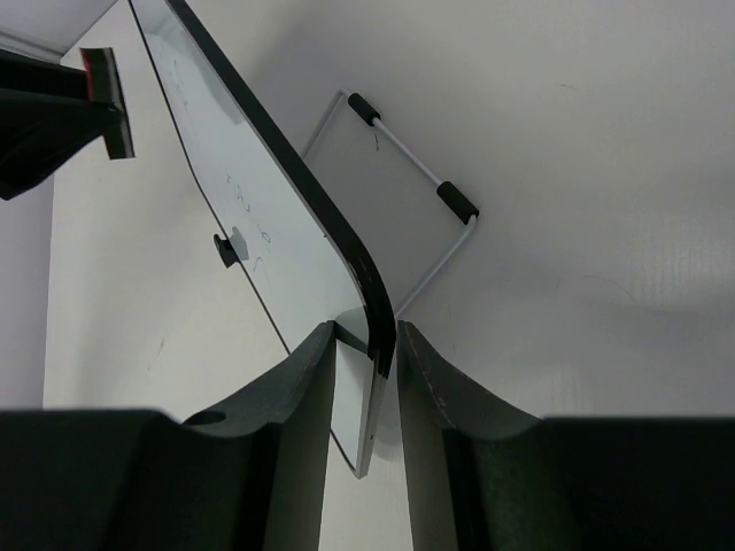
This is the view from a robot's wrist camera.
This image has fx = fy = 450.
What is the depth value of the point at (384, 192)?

Approximately 0.290 m.

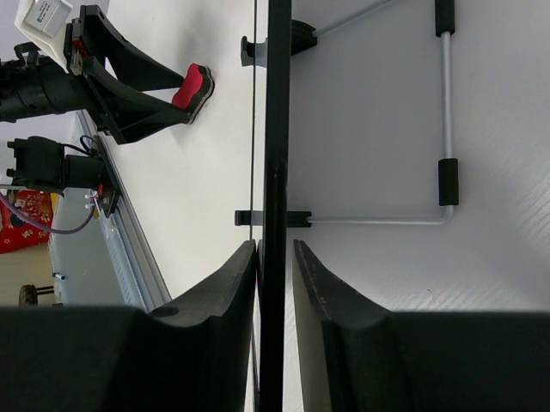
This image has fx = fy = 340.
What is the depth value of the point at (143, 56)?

Approximately 0.387 m.

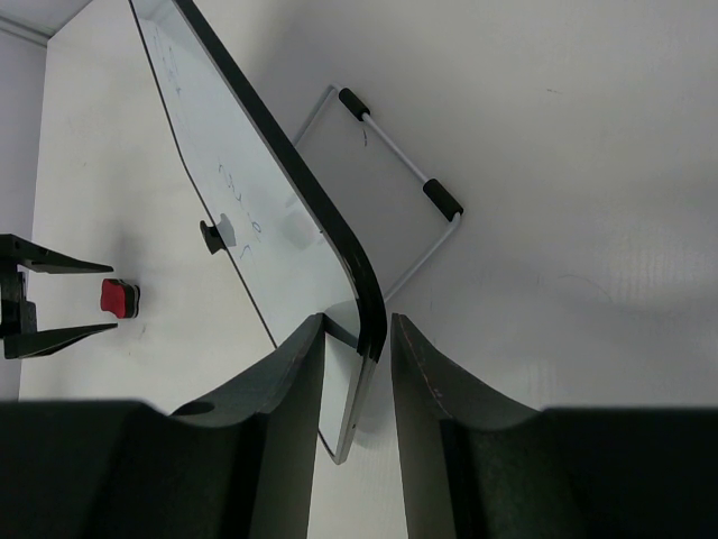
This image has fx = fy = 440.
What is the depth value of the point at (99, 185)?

Approximately 0.607 m.

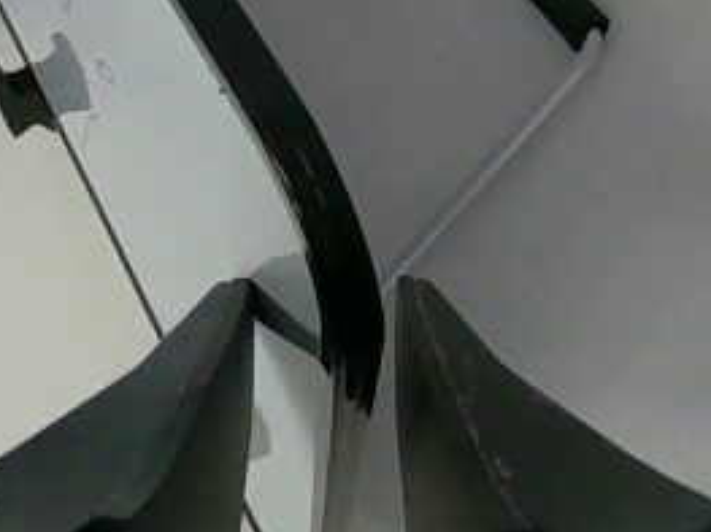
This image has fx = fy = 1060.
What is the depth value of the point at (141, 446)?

Approximately 0.088 m.

